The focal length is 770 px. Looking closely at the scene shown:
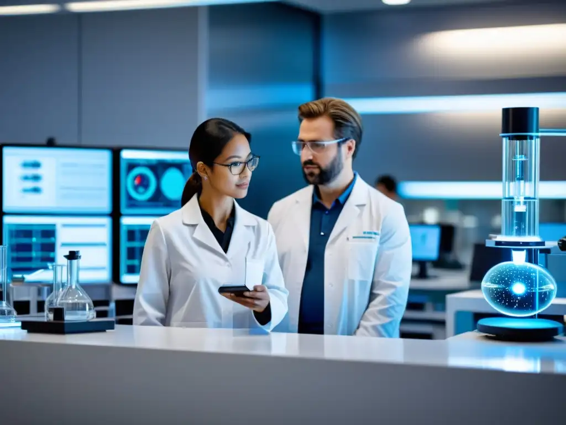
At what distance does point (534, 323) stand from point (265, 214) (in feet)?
12.4

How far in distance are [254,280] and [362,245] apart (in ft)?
2.74

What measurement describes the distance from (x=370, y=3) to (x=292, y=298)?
4.07 meters

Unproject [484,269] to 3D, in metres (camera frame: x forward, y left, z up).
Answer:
(4.90, -1.28, -0.36)

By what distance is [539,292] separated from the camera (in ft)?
6.81

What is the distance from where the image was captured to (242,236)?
2.46m

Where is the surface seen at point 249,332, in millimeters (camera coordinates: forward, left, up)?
(2035, 90, -318)

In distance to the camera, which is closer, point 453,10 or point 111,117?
point 111,117

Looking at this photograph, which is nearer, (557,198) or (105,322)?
(105,322)

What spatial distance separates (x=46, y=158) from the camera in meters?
3.73

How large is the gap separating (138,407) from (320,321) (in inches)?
46.3

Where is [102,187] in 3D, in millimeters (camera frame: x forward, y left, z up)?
(3840, 899, 125)

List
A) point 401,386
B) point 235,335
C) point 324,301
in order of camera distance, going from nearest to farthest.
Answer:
point 401,386 → point 235,335 → point 324,301

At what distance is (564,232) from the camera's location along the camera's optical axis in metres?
4.09

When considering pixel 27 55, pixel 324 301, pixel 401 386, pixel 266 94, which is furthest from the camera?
pixel 266 94

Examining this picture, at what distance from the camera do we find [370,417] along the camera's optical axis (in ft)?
5.26

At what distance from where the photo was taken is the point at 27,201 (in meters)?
3.70

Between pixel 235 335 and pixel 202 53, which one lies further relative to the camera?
pixel 202 53

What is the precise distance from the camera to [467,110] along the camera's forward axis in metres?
6.32

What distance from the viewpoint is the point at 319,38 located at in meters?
6.75

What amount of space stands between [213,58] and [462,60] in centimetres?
234

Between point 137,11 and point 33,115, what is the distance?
94cm

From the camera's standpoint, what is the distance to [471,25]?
6312mm
